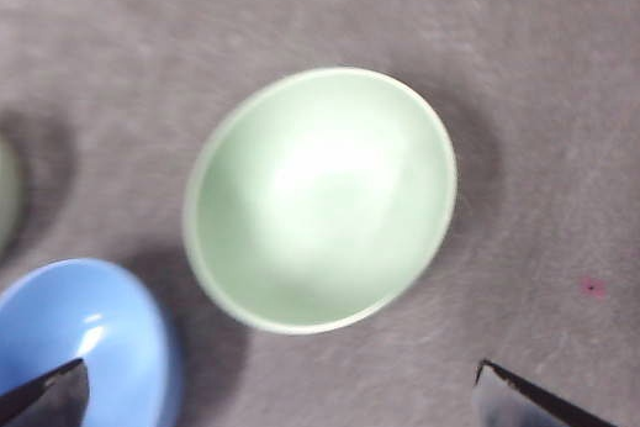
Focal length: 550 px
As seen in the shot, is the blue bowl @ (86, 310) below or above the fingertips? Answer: above
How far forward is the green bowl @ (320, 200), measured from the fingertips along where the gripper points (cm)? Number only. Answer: 20.2
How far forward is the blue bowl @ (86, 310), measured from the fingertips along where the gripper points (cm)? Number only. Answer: 20.1
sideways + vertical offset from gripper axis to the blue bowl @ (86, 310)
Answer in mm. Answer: left 123, down 80
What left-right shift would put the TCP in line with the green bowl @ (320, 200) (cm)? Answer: right 2.1
